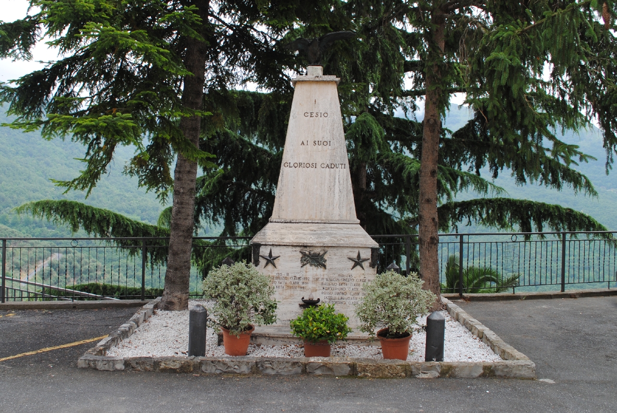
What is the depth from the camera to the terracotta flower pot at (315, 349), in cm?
484.4
